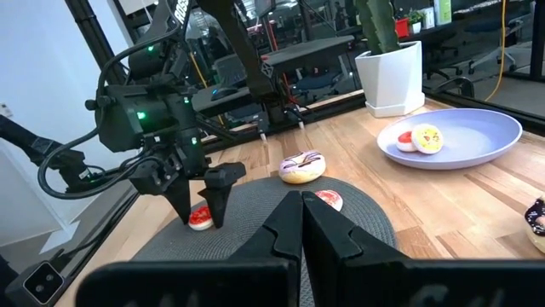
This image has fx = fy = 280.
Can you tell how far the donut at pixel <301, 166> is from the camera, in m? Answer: ~0.467 m
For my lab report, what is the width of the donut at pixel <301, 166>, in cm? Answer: ~7.9 cm
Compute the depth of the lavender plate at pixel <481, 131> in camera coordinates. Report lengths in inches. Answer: ~17.2 in
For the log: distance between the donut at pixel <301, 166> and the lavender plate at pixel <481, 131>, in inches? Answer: ~11.4 in
